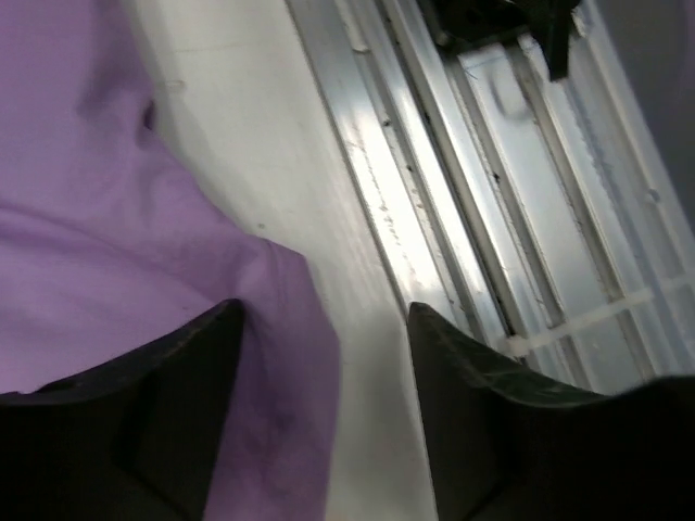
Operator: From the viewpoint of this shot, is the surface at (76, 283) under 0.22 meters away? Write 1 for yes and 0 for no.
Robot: 1
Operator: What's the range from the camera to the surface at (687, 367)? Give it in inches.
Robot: 7
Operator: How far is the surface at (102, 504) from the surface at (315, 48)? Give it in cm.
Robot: 17
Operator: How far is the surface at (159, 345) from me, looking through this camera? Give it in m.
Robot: 0.10
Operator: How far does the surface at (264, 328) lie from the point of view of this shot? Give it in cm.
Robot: 16
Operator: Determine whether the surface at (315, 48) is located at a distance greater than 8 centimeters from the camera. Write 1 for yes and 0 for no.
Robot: 1
